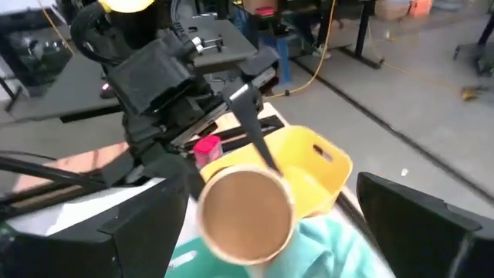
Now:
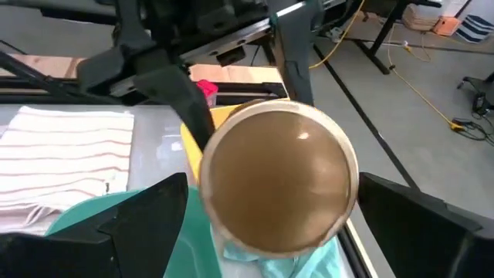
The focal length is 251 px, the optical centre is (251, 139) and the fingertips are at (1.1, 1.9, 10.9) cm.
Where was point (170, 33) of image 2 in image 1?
[161, 131]
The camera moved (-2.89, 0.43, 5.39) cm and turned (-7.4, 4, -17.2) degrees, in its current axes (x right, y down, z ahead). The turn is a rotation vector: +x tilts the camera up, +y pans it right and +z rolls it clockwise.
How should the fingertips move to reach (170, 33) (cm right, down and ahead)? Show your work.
Match in image 1: (161, 131)
Lens distortion: small
Without the rotation = (161, 131) rotated by (7.4, -4, 17.2) degrees = (151, 68)
Parallax in y = 68 − 33 = 35 px
Pixels from centre = 68 − 139 = -71 px
Depth = (focal length × move down − pixels from centre × move ahead) ÷ parallax = (251 × 0.43 − (-71) × 5.39) ÷ 35 = (107.93 − (-382.69)) ÷ 35 = 490.62 ÷ 35 = 14.0 cm
Right of the camera = (x − centre x) × depth ÷ focal length = (170 − 251) × 14.0 ÷ 251 = -4.5 cm
Down from the camera = (y − centre y) × depth ÷ focal length = (33 − 139) × 14.0 ÷ 251 = -5.9 cm
From the fingertips = (right, down, depth) − fingertips = (-4.5, -5.9, 14.0) − (1.1, 1.9, 10.9) = (-5.6, -7.8, 3.1) cm
Would closing now pinch that exact spot? no
